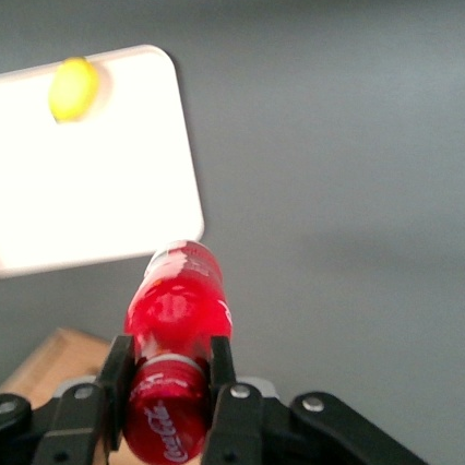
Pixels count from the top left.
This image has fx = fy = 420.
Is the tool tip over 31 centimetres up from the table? yes
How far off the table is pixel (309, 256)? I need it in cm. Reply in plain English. Pixel (309, 256) is 0.0 centimetres above the table.
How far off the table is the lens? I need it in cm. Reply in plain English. The lens's height over the table is 54.7 centimetres.
